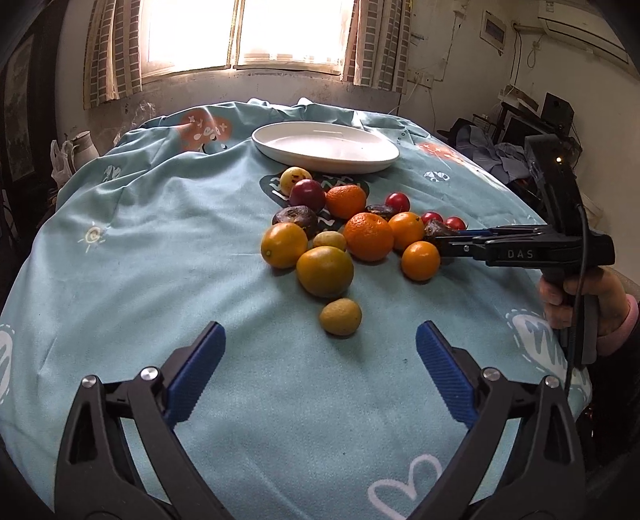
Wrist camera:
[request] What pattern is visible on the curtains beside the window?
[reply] The curtains bear a patterned design of rows of small dark and light shapes.
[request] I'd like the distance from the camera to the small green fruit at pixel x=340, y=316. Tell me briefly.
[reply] Measured from the camera, the small green fruit at pixel x=340, y=316 is 15.4 cm away.
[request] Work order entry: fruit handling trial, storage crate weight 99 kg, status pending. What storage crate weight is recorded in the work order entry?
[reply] 99 kg
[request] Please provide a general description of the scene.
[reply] A collection of round fruit in orange, yellow, brown and dark red lies on a light blue cloth, with a white plate behind it. Two black gripper jaws with blue pads extend from the bottom of the view, while a person at the right holds another black device towards the fruit. A bright window with curtains is visible in the background.
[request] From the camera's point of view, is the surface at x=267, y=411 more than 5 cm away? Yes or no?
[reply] yes
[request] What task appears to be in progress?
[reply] Picking up fruit with hand-held grippers
